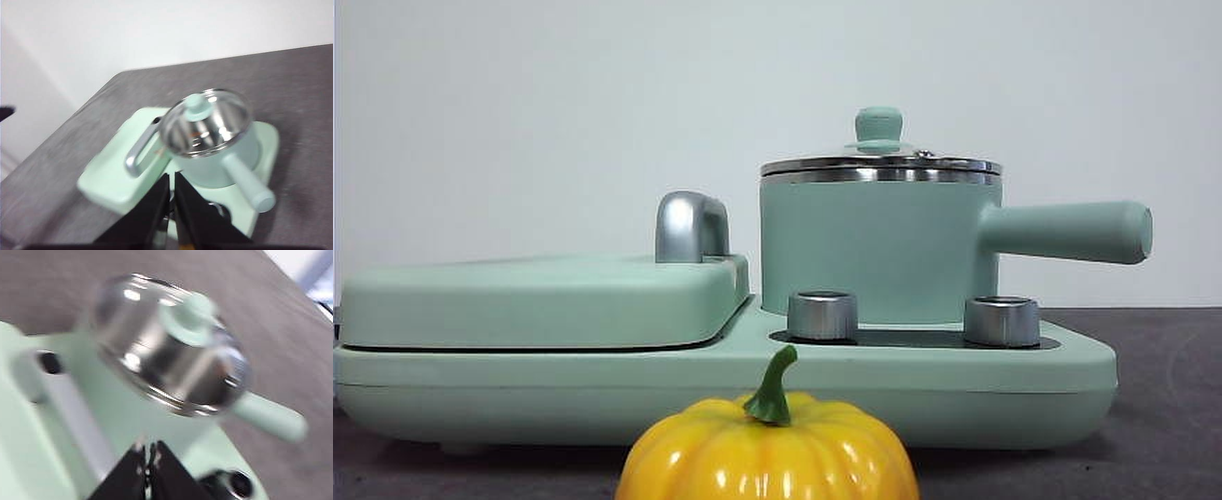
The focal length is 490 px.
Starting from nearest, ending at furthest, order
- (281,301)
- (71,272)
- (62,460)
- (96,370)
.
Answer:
(62,460)
(96,370)
(71,272)
(281,301)

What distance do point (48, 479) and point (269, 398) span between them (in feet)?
1.452

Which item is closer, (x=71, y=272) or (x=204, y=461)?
(x=204, y=461)

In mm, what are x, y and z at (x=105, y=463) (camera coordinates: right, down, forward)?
(-40, 57, 320)

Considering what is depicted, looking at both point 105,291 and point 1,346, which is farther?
point 105,291

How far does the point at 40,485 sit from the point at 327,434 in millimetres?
504

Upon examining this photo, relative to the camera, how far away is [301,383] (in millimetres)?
786

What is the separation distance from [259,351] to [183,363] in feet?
1.389

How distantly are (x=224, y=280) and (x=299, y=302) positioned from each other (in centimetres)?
19.9

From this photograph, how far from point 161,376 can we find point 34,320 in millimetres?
256

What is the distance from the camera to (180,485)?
0.321 feet

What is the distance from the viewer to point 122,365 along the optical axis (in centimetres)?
36.4

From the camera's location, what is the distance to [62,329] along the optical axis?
1.916 ft

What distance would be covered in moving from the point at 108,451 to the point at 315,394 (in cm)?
53.2

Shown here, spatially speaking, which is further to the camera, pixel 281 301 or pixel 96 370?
pixel 281 301

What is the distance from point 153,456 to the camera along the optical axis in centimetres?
11.3

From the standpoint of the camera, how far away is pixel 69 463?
34.4 cm

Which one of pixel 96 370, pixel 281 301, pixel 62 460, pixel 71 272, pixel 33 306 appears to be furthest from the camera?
pixel 281 301

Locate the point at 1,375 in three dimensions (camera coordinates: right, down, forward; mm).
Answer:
(-126, 0, 372)

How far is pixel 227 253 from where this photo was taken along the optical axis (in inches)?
39.09

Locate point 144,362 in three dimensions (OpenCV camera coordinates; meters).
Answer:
(-0.017, -0.009, 0.372)

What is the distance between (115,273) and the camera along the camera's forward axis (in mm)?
729

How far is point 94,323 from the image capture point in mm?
387
